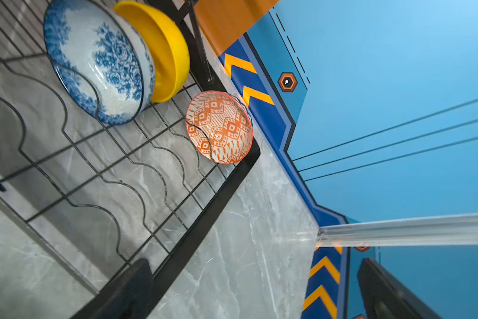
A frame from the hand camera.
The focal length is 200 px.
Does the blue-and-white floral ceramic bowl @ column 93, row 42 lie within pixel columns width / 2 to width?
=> no
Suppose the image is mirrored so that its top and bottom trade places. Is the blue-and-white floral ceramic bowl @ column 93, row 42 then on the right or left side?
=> left
